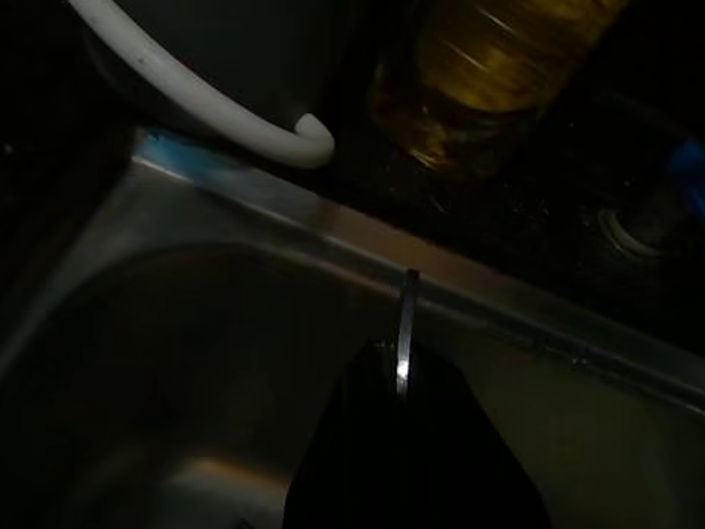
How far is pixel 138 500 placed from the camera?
1.119 ft

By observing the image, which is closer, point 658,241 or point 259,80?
point 259,80

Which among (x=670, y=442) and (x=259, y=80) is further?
(x=670, y=442)

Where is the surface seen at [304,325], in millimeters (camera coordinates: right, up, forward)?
(-23, -29, 294)

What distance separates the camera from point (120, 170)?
0.810ft

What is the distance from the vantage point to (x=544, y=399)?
32.2cm

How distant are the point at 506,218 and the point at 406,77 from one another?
0.086 metres

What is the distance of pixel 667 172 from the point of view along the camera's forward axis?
29.9 centimetres

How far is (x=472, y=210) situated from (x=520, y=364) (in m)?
0.079

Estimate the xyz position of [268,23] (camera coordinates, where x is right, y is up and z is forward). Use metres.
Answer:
(-0.030, 0.087, 0.226)

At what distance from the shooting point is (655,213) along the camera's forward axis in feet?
1.019

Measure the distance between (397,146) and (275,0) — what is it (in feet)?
0.369

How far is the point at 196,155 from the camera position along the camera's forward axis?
26.2cm

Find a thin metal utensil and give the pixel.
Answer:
[408, 324]

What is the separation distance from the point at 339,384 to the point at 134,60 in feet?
0.466

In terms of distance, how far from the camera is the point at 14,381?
20.4cm

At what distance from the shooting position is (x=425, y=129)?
30.9cm
